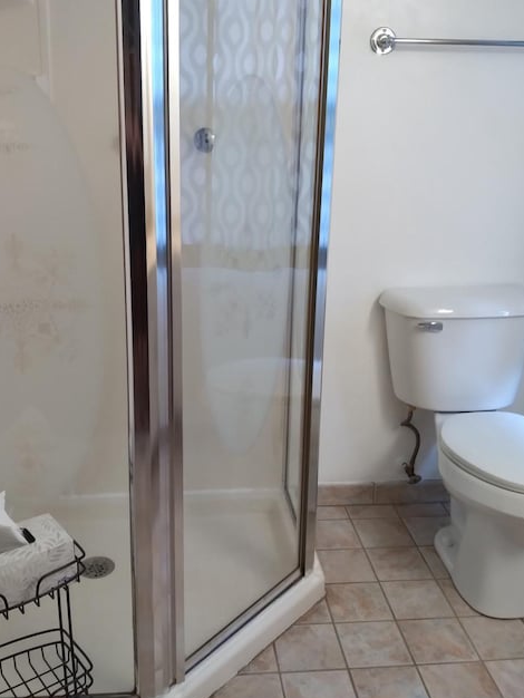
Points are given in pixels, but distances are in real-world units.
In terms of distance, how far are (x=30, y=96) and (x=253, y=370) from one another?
2.75 feet

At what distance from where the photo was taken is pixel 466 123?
2052 mm

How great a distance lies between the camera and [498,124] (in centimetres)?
207

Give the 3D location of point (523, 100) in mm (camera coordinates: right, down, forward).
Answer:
(780, -742, 2063)

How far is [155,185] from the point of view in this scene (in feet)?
3.90

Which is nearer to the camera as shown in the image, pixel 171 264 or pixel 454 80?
pixel 171 264

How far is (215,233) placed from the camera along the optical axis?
1510 mm

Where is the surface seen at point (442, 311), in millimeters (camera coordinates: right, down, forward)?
(518, -109, 2013)

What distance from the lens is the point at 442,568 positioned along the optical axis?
210 centimetres

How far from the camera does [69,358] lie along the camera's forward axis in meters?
1.69

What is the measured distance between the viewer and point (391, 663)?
173 centimetres

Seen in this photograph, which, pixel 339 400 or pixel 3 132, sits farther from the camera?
pixel 339 400

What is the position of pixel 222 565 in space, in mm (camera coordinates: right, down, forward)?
(-99, 534, 1727)

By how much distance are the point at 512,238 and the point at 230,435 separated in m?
1.14

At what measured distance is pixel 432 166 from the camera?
2.07 meters

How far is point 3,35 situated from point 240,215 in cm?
69

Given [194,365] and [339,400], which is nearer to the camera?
[194,365]

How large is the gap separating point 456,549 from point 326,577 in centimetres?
40

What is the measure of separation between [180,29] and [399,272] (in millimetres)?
1166

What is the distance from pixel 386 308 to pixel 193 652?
111 centimetres

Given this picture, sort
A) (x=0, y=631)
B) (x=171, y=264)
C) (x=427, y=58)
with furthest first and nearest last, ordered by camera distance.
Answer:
1. (x=427, y=58)
2. (x=0, y=631)
3. (x=171, y=264)

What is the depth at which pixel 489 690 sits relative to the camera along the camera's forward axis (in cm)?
167

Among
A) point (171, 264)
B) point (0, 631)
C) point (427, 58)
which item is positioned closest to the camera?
point (171, 264)
